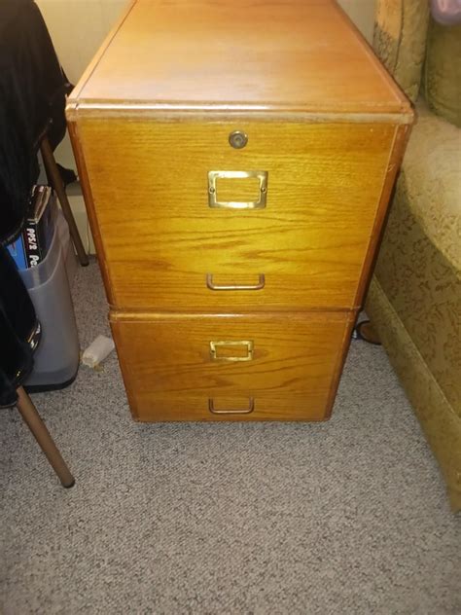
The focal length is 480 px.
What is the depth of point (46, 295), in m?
0.98
